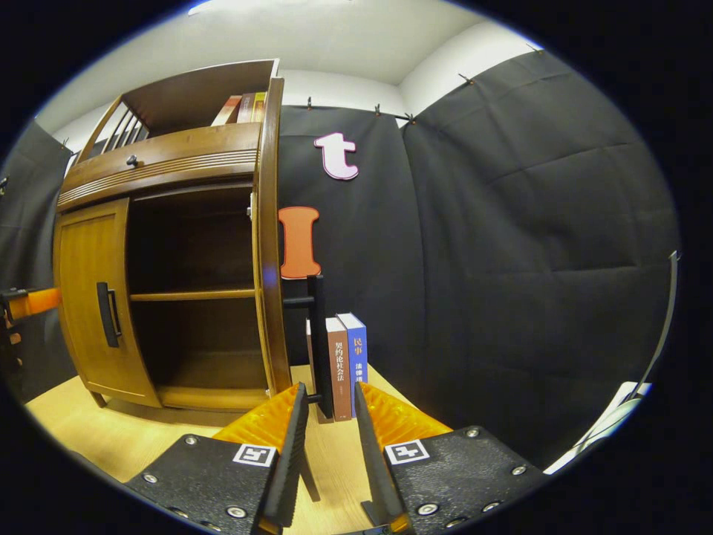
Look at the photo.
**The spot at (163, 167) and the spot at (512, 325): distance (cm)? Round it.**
It comes to 103 centimeters.

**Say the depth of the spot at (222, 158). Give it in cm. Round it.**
About 33 centimeters from the camera.

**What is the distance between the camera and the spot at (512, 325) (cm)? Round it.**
Around 64 centimeters.

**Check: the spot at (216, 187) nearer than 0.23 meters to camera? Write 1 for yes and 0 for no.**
0

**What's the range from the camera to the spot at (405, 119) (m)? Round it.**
Around 1.10 meters.

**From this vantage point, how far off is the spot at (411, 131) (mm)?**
I'd estimate 1038 millimeters.

